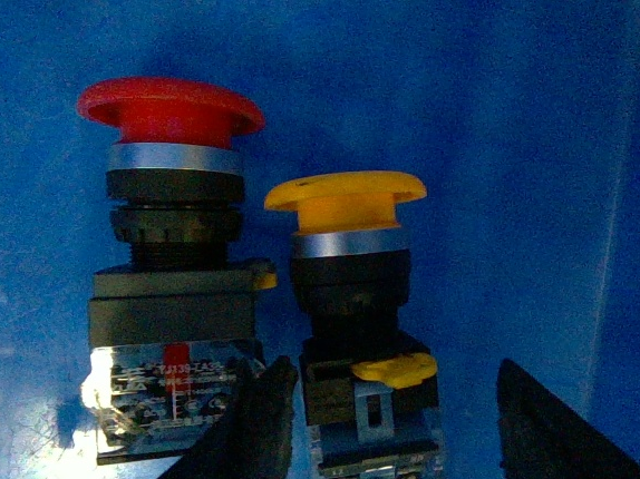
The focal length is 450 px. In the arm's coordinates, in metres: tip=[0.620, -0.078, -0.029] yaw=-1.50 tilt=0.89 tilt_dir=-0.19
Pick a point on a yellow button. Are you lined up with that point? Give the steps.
Yellow button: at (349, 290)
Going straight down, the gripper lands at: (385, 373)
Error right in the picture ≈ -0.009 m
Error up in the picture ≈ 0.019 m
Picture right, in the arm's axes = (cos(yaw), sin(yaw)) = (cos(-1.50), sin(-1.50)) = (0.071, -0.997)
Picture up, in the arm's axes = (-sin(yaw), cos(yaw)) = (0.997, 0.071)
Move = error right × picture right + error up × picture up = -0.009 × (0.071, -0.997) + 0.019 × (0.997, 0.071) = (0.018, 0.010) m
New position = tip + move = (0.620, -0.078) + (0.018, 0.010) = (0.638, -0.068) m
Distance to move = √(0.018² + 0.010²) = 0.021 m
Lined up (within 0.02 m)? 0.021 ≥ 0.02, so no
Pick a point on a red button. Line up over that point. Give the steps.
Red button: at (171, 223)
Going straight down, the gripper lands at: (385, 373)
Error right in the picture ≈ -0.051 m
Error up in the picture ≈ 0.031 m
Picture right, in the arm's axes = (cos(yaw), sin(yaw)) = (cos(-1.50), sin(-1.50)) = (0.071, -0.997)
Picture up, in the arm's axes = (-sin(yaw), cos(yaw)) = (0.997, 0.071)
Move = error right × picture right + error up × picture up = -0.051 × (0.071, -0.997) + 0.031 × (0.997, 0.071) = (0.027, 0.053) m
New position = tip + move = (0.620, -0.078) + (0.027, 0.053) = (0.647, -0.025) m
Distance to move = √(0.027² + 0.053²) = 0.059 m
Lined up already (within 0.02 m)? 0.059 ≥ 0.02, so no
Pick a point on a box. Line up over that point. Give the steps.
Box: at (533, 167)
Going straight down, the gripper lands at: (385, 373)
Error right in the picture ≈ 0.063 m
Error up in the picture ≈ 0.076 m
Picture right, in the arm's axes = (cos(yaw), sin(yaw)) = (cos(-1.50), sin(-1.50)) = (0.071, -0.997)
Picture up, in the arm's axes = (-sin(yaw), cos(yaw)) = (0.997, 0.071)
Move = error right × picture right + error up × picture up = 0.063 × (0.071, -0.997) + 0.076 × (0.997, 0.071) = (0.080, -0.057) m
New position = tip + move = (0.620, -0.078) + (0.080, -0.057) = (0.700, -0.135) m
Distance to move = √(0.080² + (-0.057)²) = 0.098 m
Lined up already (within 0.02 m)? 0.098 ≥ 0.02, so no
